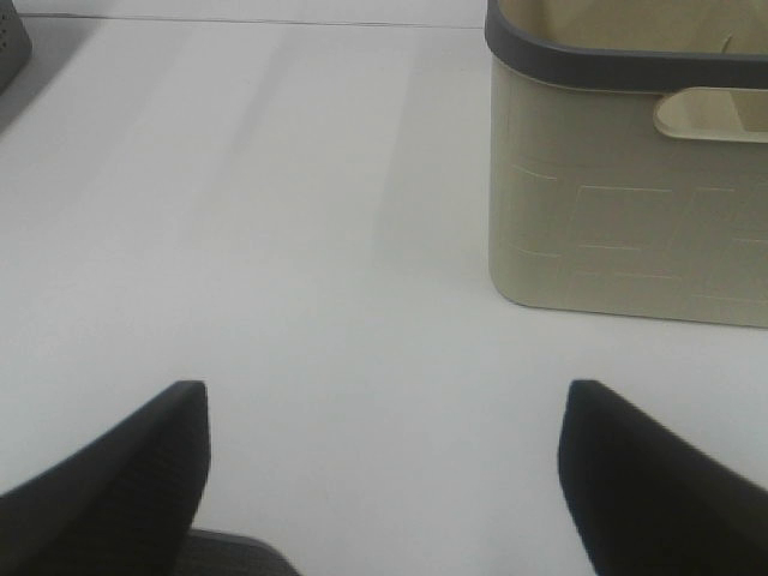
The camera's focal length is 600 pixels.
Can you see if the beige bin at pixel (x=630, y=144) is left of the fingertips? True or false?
false

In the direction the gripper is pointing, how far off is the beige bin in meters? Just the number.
0.195

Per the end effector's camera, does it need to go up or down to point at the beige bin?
up

